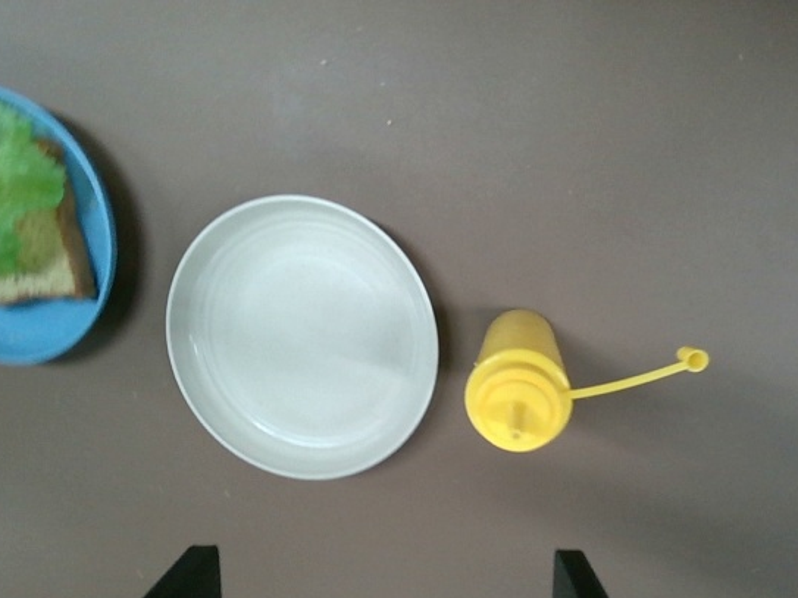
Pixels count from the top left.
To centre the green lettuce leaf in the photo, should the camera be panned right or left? left
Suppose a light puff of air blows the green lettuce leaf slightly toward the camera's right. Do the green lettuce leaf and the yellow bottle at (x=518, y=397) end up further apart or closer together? closer together
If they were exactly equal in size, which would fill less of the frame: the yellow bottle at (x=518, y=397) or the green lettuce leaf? the green lettuce leaf
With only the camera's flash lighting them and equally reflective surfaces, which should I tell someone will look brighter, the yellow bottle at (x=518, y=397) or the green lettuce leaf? the yellow bottle
